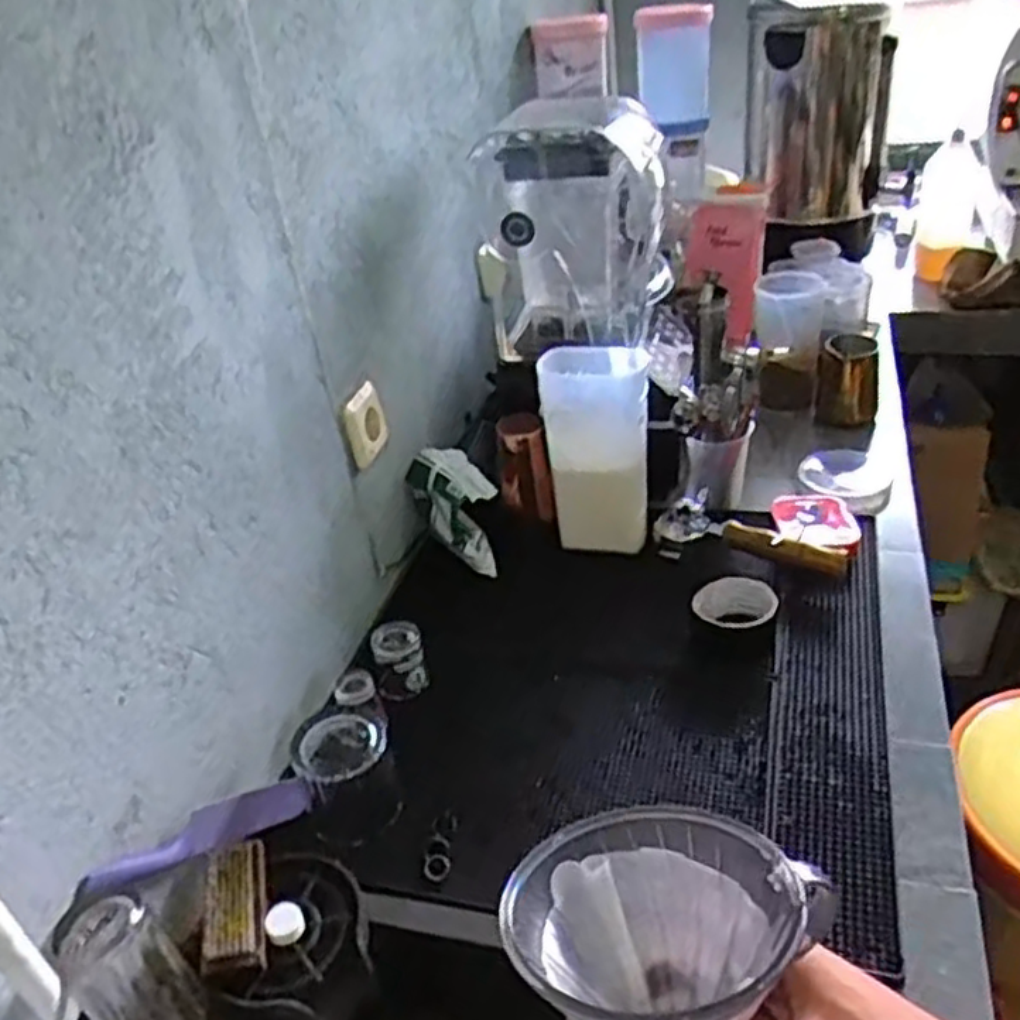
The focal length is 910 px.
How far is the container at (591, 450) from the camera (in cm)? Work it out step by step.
Opposite edges: (591, 346), (591, 551)
True size: about 24.6 cm
Size in the image = 551 - 346 = 205 px
Depth = focal length * true size / size in the image = 910 * 24.6 / 205 = 109.2 cm
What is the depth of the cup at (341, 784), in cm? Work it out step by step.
Opposite edges: (346, 709), (346, 846)
True size: about 12.1 cm
Size in the image = 846 - 709 = 137 px
Depth = focal length * true size / size in the image = 910 * 12.1 / 137 = 80.4 cm
